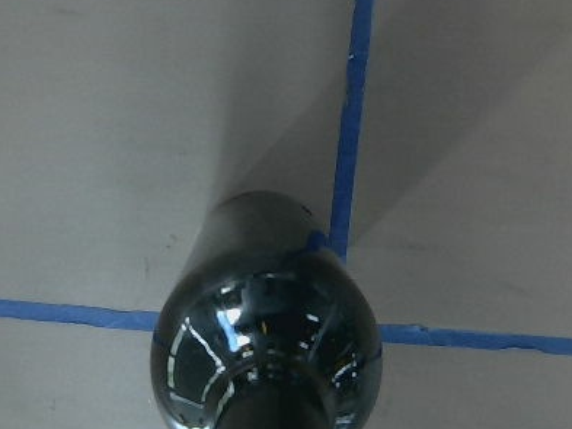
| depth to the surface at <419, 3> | 336 mm |
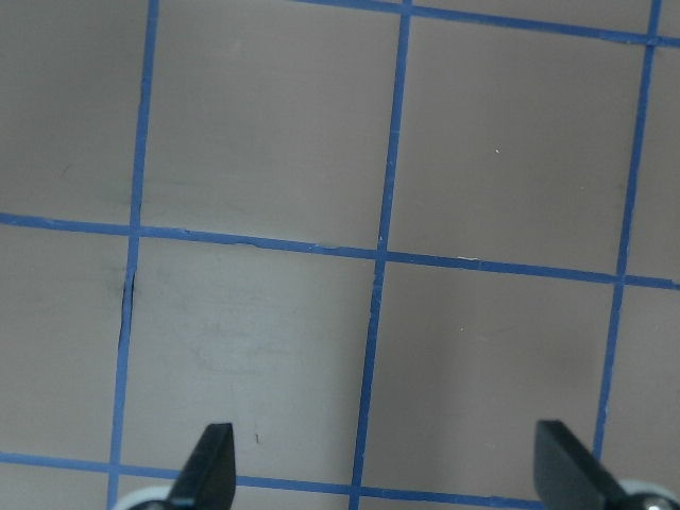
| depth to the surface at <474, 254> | 486 mm |
